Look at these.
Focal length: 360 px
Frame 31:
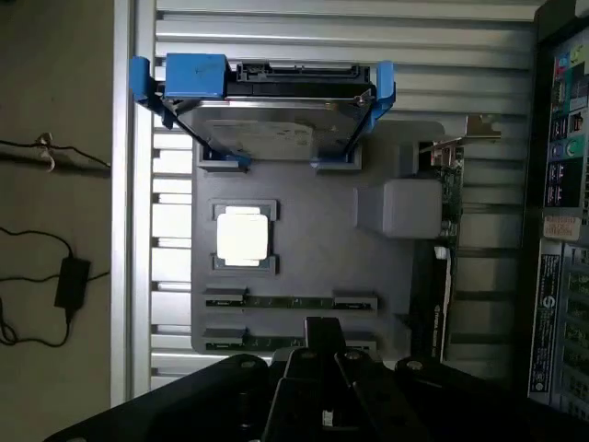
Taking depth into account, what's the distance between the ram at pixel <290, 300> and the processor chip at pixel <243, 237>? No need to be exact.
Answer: roughly 7 cm
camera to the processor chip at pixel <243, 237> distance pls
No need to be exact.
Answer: The processor chip at pixel <243, 237> sits about 30 cm away.
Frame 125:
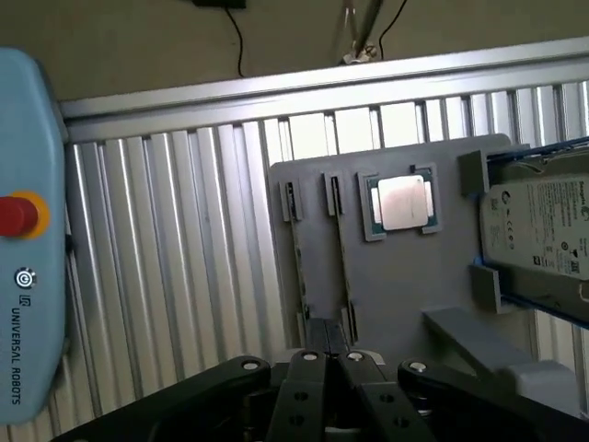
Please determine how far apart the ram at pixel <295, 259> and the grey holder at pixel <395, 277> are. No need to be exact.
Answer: ~9 cm
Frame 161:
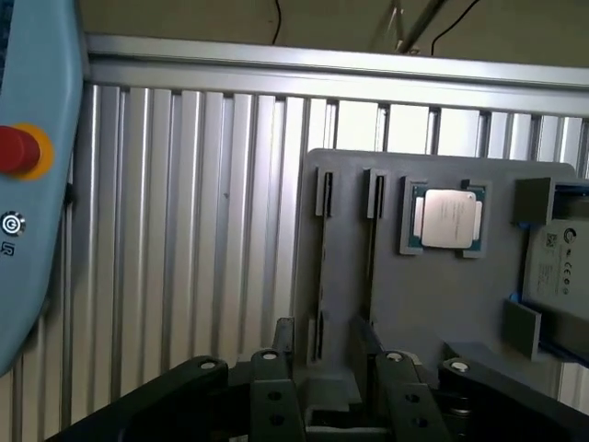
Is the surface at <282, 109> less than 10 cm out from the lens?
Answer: no
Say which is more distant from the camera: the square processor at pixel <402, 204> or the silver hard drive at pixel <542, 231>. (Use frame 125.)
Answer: The square processor, by depth.
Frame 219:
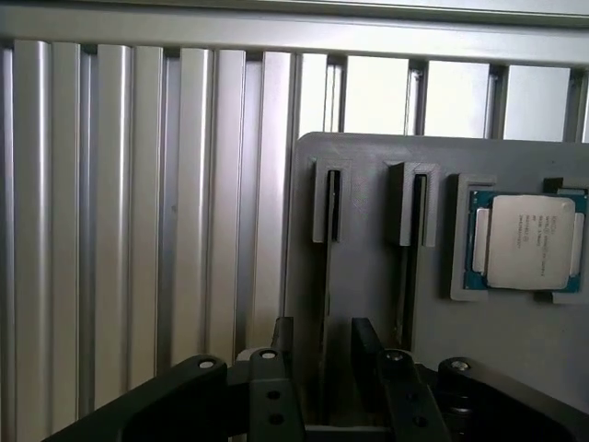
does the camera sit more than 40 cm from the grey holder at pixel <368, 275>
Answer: no
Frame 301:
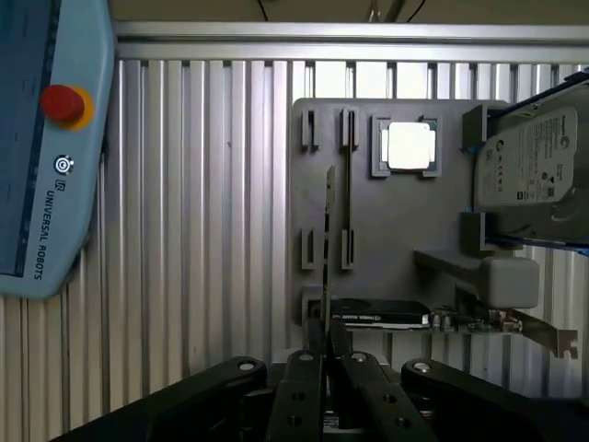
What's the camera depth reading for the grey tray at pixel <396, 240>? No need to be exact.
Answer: About 34 cm.
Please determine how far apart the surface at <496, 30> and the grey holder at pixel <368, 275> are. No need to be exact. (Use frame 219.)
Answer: I'd say 14 cm.
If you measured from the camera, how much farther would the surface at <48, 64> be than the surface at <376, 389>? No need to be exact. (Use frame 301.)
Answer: The gap is 22 cm.
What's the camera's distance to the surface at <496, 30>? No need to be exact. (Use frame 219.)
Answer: About 18 cm.
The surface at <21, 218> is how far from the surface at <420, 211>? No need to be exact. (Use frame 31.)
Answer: Just about 140 cm.
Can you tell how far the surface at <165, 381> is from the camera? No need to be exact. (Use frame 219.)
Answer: Maybe 9 cm.
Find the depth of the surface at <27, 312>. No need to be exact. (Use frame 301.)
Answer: The camera is 35 cm from the surface at <27, 312>.
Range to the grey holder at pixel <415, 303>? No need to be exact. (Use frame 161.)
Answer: It's 28 cm away.
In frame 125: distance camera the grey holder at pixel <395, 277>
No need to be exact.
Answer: 31 cm or so.
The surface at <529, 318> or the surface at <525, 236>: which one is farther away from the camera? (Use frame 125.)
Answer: The surface at <529, 318>.
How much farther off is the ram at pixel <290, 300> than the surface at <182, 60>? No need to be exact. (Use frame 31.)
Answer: I'd say 16 cm.
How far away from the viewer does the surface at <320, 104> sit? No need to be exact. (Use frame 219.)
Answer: I'd say 18 cm.
